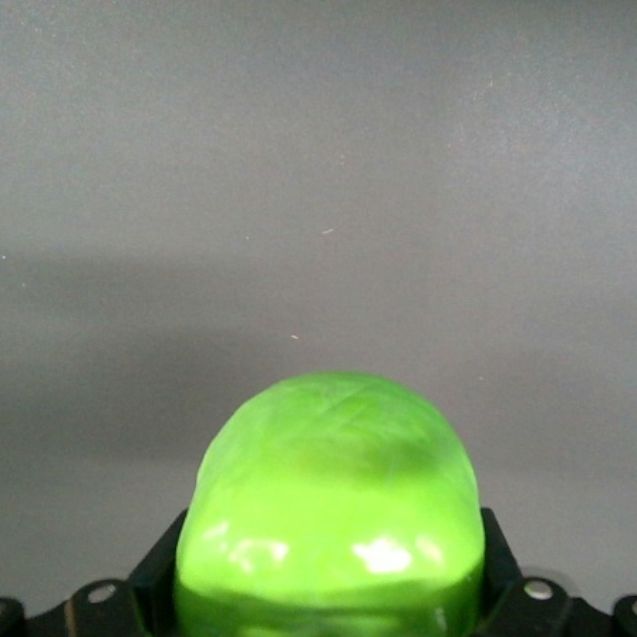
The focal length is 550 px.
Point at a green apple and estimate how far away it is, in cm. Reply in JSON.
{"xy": [332, 553], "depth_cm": 11.6}
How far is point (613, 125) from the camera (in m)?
0.30
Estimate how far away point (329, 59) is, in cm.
28.2
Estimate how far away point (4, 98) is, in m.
0.28
